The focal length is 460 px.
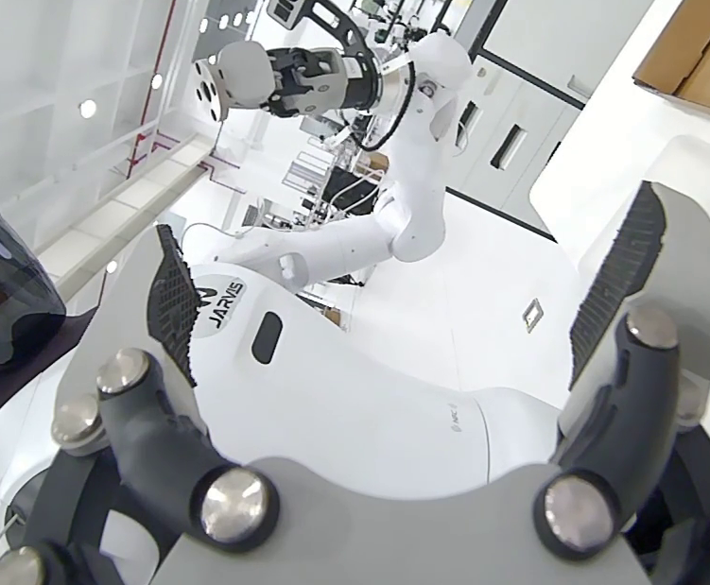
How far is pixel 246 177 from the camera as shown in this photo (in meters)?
6.033

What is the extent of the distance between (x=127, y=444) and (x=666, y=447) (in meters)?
0.078

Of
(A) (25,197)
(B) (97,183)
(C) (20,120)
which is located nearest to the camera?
(C) (20,120)

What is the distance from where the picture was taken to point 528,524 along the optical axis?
61 mm

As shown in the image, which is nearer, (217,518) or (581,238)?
(217,518)

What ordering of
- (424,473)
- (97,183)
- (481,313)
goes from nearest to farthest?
(424,473)
(481,313)
(97,183)

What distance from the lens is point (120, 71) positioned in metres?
4.827

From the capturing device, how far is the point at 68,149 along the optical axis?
4.934 meters

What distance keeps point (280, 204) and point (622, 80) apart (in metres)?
5.587

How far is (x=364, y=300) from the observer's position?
15.872ft

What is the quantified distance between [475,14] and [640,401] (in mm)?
1206

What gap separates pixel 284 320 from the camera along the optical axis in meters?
0.506

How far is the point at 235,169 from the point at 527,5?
560.6 centimetres

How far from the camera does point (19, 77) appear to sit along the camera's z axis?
3.875 m

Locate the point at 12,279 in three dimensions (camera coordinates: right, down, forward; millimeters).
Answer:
(-329, -14, 472)

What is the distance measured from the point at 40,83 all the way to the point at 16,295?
4833 mm

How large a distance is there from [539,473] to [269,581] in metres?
0.036

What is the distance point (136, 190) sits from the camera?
5888mm

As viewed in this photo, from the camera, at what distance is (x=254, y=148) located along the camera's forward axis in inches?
231.05

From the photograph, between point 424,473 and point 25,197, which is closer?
point 424,473

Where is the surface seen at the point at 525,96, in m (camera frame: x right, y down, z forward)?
(0.388, -0.453, 0.980)

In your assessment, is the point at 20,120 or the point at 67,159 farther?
the point at 67,159

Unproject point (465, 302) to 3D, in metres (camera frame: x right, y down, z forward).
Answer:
(0.730, 0.089, 3.190)
